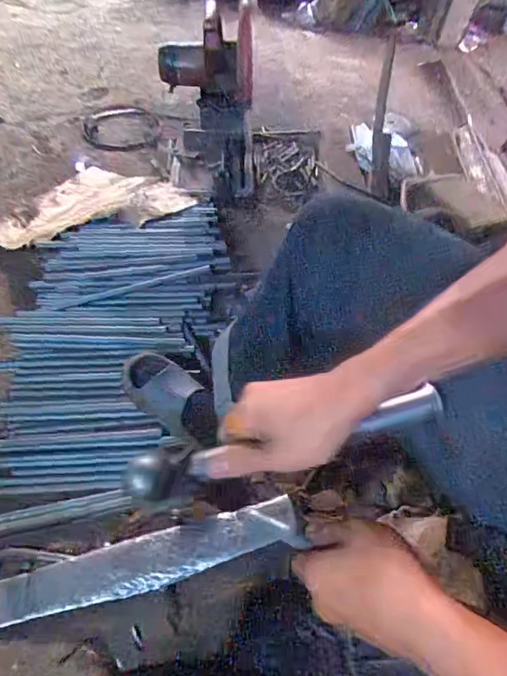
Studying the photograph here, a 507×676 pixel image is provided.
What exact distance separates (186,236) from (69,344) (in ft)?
1.230

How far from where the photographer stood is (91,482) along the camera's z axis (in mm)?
750

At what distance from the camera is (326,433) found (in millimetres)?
309

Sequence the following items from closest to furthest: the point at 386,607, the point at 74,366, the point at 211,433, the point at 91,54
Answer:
1. the point at 386,607
2. the point at 211,433
3. the point at 74,366
4. the point at 91,54

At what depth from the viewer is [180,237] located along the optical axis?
1.016 metres

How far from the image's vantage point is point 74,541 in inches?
27.44

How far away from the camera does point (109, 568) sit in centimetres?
37.3

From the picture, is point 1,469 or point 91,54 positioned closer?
point 1,469

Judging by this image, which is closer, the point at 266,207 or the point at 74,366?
the point at 74,366

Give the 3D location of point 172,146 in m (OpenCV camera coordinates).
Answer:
(-0.272, -0.640, 1.411)

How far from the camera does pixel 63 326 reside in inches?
33.64

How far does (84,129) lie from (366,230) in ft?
3.657

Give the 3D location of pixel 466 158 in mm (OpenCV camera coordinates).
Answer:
(762, -642, 1513)

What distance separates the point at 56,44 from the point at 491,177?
2055mm

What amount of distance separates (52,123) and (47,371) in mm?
1314

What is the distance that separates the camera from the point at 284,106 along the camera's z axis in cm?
168.4

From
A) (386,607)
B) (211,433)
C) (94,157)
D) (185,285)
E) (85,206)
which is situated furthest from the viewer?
(94,157)

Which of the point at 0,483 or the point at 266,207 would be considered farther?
the point at 266,207

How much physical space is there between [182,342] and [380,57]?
201.0 centimetres

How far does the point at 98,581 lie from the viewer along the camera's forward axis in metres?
0.367

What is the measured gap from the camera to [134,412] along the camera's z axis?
0.797 metres

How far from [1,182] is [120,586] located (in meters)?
1.432

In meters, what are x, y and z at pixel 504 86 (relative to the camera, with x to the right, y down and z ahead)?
(1.160, -1.162, 1.951)
